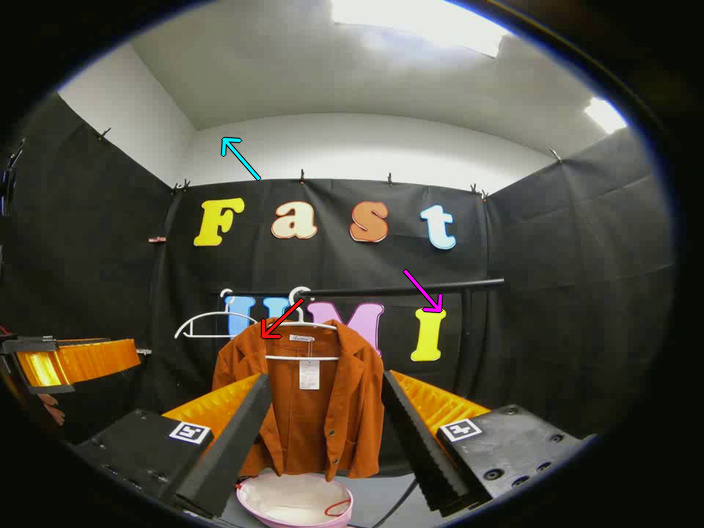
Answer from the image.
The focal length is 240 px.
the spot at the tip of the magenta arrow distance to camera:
40.5 in
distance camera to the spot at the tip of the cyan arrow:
66.9 in
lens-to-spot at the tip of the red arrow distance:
18.3 in
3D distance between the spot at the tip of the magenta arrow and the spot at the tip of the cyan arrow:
93.4 in
